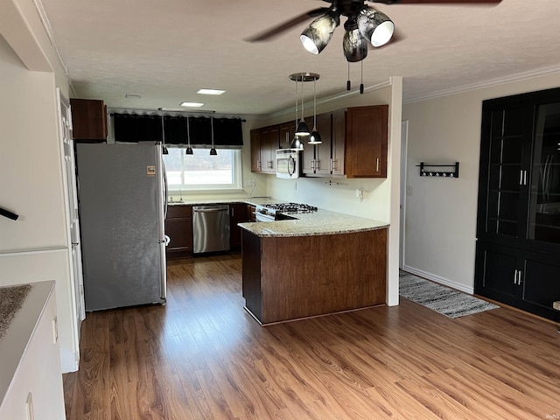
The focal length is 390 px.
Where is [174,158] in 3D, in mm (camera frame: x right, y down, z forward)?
(-1792, -870, 6699)

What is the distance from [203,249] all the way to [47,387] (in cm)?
472

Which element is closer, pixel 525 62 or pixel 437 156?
pixel 525 62

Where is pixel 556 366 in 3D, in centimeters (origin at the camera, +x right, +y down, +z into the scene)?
(201, 114, 287)

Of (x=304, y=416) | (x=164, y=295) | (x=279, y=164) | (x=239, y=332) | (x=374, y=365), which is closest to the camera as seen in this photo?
(x=304, y=416)

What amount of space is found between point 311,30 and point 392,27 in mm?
309

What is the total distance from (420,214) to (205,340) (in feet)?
10.5

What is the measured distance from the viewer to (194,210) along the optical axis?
6.16m

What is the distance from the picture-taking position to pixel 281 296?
367 centimetres

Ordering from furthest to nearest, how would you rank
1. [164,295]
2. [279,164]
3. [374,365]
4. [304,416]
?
[279,164], [164,295], [374,365], [304,416]

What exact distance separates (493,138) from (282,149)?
2613 mm

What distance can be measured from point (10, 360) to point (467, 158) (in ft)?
14.7

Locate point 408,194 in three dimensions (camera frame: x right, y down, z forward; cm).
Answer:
(172, -21, 528)

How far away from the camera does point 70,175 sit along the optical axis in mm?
3322

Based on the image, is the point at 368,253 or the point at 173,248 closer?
the point at 368,253

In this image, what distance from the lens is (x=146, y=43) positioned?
107 inches

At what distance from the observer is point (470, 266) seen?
448 centimetres

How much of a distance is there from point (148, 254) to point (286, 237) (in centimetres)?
151

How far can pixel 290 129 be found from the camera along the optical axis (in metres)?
5.41

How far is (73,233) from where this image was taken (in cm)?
329

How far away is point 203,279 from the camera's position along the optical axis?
5.10m

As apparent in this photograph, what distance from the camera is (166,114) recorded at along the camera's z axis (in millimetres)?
6359

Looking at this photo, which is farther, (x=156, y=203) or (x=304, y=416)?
(x=156, y=203)
